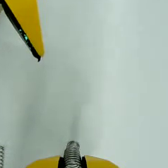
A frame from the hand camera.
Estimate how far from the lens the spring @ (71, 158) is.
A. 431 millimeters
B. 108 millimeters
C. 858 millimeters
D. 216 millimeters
B.
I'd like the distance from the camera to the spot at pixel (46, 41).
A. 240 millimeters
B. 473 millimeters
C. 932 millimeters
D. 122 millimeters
A.
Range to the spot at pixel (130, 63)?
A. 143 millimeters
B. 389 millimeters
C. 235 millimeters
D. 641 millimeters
C.
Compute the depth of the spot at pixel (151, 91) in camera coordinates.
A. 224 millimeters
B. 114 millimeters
A.
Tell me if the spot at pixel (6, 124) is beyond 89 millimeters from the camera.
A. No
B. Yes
B.
